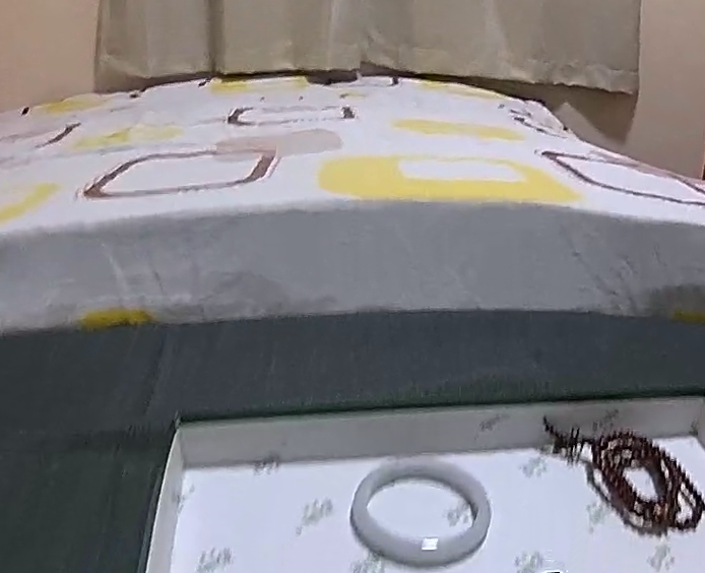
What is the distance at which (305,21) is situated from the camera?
1.747 meters

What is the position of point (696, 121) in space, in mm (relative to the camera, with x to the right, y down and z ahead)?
(1229, -653, 1975)

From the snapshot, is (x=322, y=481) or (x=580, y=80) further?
(x=580, y=80)

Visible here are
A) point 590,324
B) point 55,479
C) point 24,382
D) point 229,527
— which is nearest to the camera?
point 229,527

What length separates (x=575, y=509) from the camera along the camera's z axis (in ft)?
0.982

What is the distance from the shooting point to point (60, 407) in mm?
395

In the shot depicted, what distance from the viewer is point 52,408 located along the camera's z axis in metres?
0.395

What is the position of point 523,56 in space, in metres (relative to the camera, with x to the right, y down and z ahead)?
(0.522, -0.724, 1.792)

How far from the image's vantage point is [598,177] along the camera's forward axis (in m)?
0.722

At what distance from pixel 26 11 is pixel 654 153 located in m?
2.150

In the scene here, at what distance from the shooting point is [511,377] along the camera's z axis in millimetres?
450

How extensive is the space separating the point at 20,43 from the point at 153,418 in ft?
6.236

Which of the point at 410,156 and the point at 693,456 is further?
the point at 410,156

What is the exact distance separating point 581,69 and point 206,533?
6.322 ft

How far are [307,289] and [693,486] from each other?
14.22 inches

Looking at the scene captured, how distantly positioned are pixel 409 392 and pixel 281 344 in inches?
4.68

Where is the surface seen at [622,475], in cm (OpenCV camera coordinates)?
(14.8, 9.6, 30.6)

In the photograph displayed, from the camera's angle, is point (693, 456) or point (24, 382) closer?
point (693, 456)

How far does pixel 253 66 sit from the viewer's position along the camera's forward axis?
5.855 ft

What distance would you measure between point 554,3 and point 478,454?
5.905ft

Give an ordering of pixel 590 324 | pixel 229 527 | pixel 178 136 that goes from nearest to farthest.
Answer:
pixel 229 527, pixel 590 324, pixel 178 136

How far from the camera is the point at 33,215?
0.602m

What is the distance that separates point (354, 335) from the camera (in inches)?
19.88
